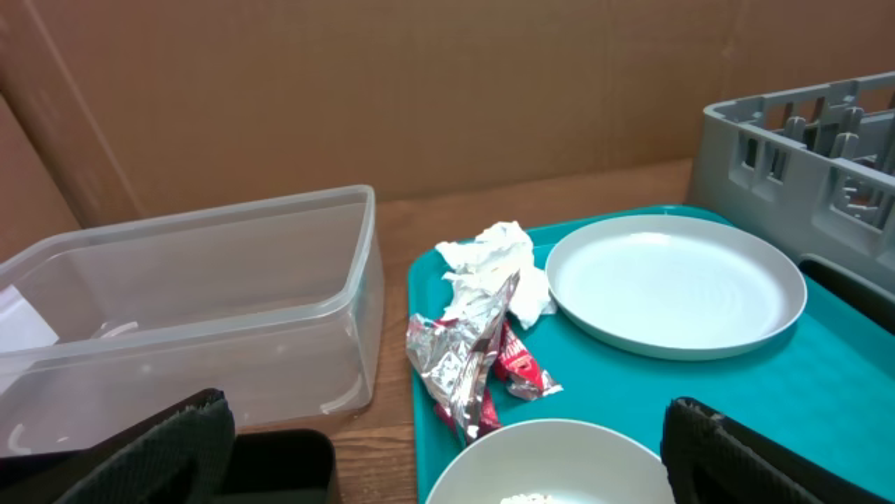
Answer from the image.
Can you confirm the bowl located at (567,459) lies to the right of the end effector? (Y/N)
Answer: Y
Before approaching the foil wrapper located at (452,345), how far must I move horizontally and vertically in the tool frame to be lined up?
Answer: 0.003 m right, 0.107 m down
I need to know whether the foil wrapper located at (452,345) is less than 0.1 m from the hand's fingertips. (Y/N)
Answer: N
